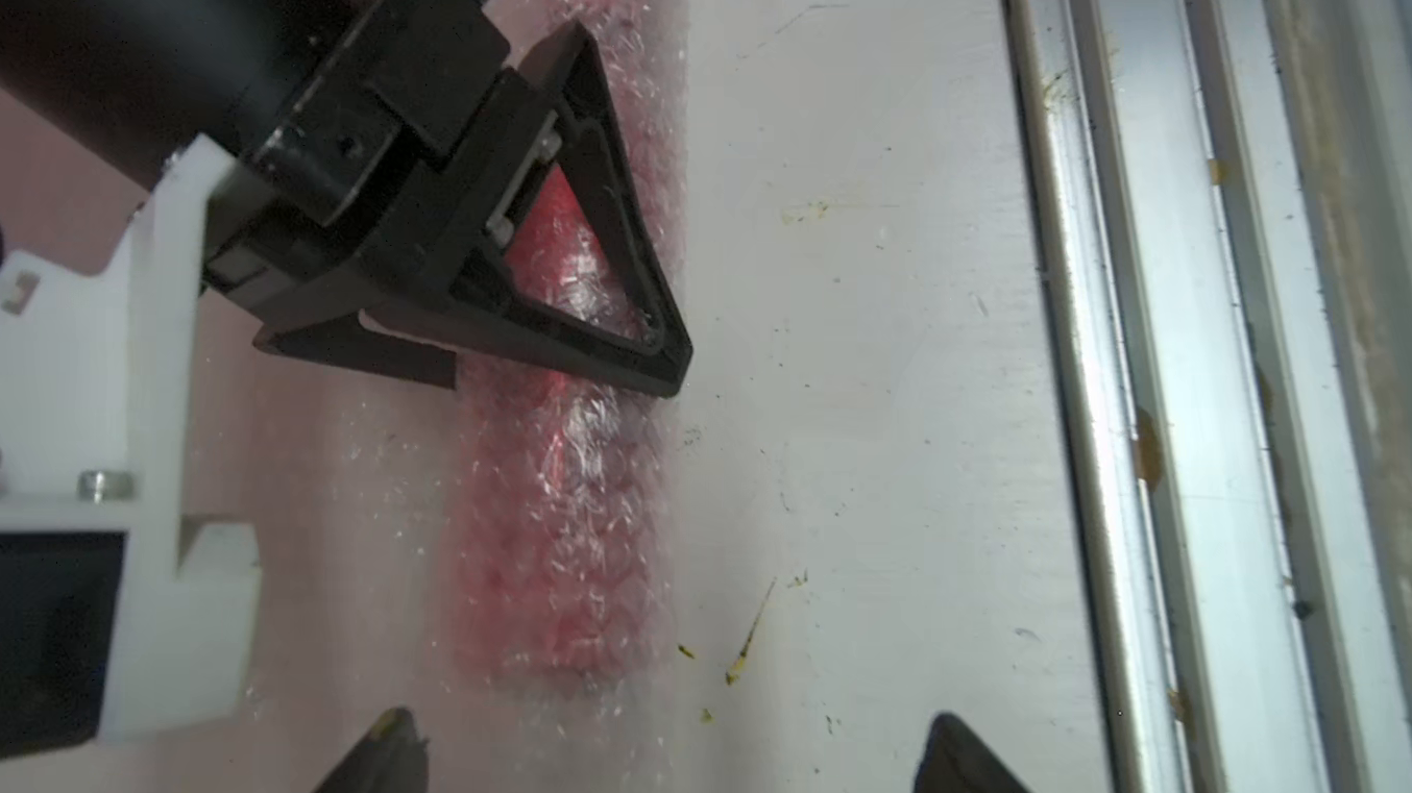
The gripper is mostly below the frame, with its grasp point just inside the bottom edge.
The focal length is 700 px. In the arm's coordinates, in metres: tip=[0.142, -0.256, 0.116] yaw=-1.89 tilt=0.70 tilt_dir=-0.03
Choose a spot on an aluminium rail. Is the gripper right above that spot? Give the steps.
Aluminium rail: pixel (1175, 390)
Spot straight below the gripper: (748, 623)
Gap right in the picture ≈ 0.113 m
Gap up in the picture ≈ 0.057 m
Picture right, in the arm's axes = (cos(yaw), sin(yaw)) = (cos(-1.89), sin(-1.89)) = (-0.314, -0.949)
Picture up, in the arm's axes = (-sin(yaw), cos(yaw)) = (0.949, -0.314)
Move = gap right × picture right + gap up × picture up = 0.113 × (-0.314, -0.949) + 0.057 × (0.949, -0.314) = (0.019, -0.125) m
Target = tip + move = (0.142, -0.256) + (0.019, -0.125) = (0.161, -0.381) m
Length of the move = √(0.019² + (-0.125)²) = 0.126 m
Lined up (within 0.02 m)? 0.126 ≥ 0.02, so no
